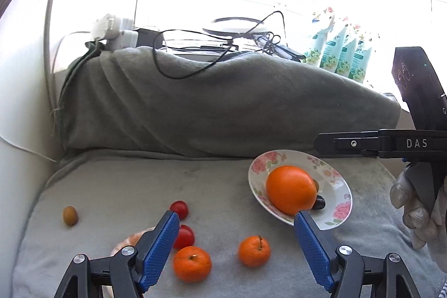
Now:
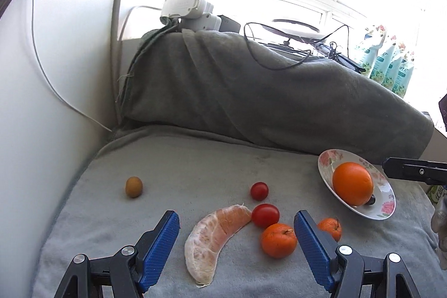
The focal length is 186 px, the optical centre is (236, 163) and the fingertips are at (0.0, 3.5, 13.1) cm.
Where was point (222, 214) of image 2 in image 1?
[134, 238]
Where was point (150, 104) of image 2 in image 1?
[83, 132]
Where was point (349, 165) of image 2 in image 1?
[283, 169]
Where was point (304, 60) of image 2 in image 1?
[218, 60]
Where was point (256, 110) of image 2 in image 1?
[178, 122]
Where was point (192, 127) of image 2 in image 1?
[124, 148]
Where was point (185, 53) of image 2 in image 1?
[103, 77]
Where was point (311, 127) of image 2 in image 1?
[242, 130]
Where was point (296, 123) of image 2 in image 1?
[224, 129]
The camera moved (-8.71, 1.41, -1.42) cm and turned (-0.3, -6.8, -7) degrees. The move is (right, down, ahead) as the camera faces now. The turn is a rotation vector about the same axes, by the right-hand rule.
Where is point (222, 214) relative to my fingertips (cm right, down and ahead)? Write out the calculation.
In image 1: (134, 238)
Lens distortion: too large to triangulate
Estimated depth ≈ 20.2 cm
Right of the camera ≈ -1.6 cm
Down from the camera ≈ 5.7 cm
From the fingertips = (right, down, depth) - fingertips = (-1.6, 5.7, 20.2) - (0.0, 3.5, 13.1) = (-1.6, 2.2, 7.1) cm
Is that point where the fingertips would close? no
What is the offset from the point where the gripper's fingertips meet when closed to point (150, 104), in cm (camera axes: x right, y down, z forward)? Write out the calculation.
In image 1: (83, 132)
Lens distortion: too large to triangulate
Estimated depth ≈ 29.5 cm
Right of the camera ≈ -15.4 cm
Down from the camera ≈ -10.5 cm
From the fingertips = (right, down, depth) - fingertips = (-15.4, -10.5, 29.5) - (0.0, 3.5, 13.1) = (-15.4, -14.0, 16.4) cm
Is that point where the fingertips would close? no
